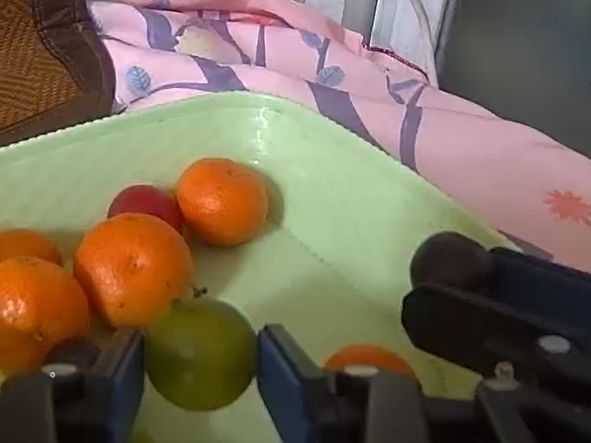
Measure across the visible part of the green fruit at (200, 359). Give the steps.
Actual size ~ 2.6 cm
Opposite edges: (200, 298), (200, 411)
Apparent size = 411 - 298 = 113 px
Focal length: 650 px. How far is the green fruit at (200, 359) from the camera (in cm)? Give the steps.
Distance from the camera = focal length * actual size / apparent size = 650 * 2.6 / 113 = 15.0 cm
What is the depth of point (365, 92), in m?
0.41
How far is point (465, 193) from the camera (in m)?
0.31
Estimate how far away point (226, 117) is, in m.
0.27
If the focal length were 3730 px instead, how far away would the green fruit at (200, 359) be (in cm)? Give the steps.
Distance from the camera = focal length * actual size / apparent size = 3730 * 2.6 / 113 = 85.8 cm
